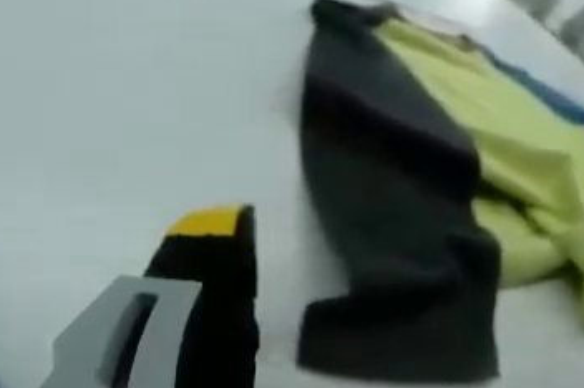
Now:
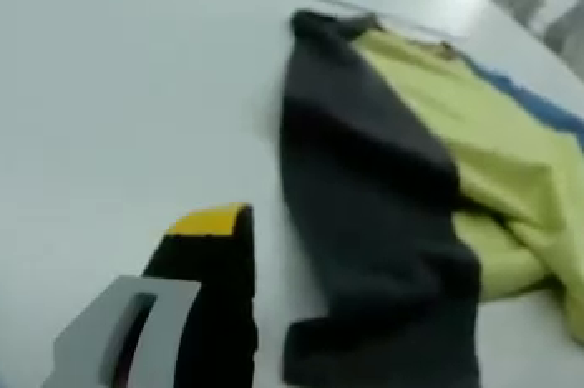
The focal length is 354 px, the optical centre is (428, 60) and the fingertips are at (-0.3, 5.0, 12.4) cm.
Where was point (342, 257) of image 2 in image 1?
[363, 239]
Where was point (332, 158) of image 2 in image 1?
[355, 142]
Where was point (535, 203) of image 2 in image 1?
[554, 191]
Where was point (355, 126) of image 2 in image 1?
[379, 112]
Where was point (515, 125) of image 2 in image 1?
[534, 116]
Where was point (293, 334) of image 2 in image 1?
[310, 315]
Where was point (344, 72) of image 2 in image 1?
[366, 59]
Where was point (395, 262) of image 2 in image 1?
[415, 245]
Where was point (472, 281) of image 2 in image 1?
[492, 266]
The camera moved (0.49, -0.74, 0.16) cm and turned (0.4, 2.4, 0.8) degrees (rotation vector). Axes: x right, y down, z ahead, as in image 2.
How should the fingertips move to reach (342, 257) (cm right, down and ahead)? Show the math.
In image 1: (363, 239)
Lens distortion: too large to triangulate
Estimated depth: about 13.6 cm
Right of the camera: about -3.8 cm
Down from the camera: about 8.8 cm
Offset = (right, down, depth) - fingertips = (-3.8, 8.8, 13.6) - (-0.3, 5.0, 12.4) = (-3.5, 3.8, 1.2) cm
Would the fingertips close on that exact spot? no
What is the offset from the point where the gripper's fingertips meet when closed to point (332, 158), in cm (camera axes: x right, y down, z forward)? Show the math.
In image 1: (355, 142)
Lens distortion: too large to triangulate
Estimated depth: about 19.0 cm
Right of the camera: about -5.5 cm
Down from the camera: about 5.5 cm
Offset = (right, down, depth) - fingertips = (-5.5, 5.5, 19.0) - (-0.3, 5.0, 12.4) = (-5.2, 0.5, 6.6) cm
Would the fingertips close on that exact spot? no
